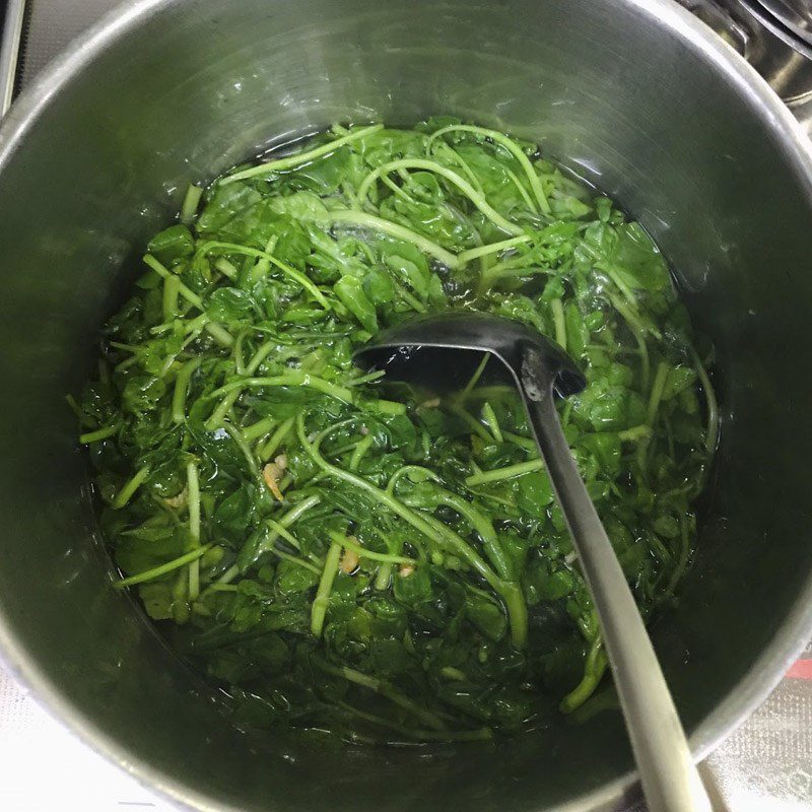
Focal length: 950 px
(1) Based on this photo, what's the distance between the green stem at (x=426, y=530) and the cooked greens at (x=375, y=469)? Round it.
Solution: 3 cm.
(2) Would a 9.9 cm slot accommodate the cooked greens at (x=375, y=469) widthwise?
a) Yes b) No
Solution: b
(3) How far away does the cooked greens at (x=375, y=469) sit from the point where this was shot?
a) 16 cm b) 3 cm c) 36 cm d) 7 cm
Solution: c
(4) Would the green stem at (x=426, y=530) make it through a 2 cm-wide passage?
a) Yes b) No
Solution: a
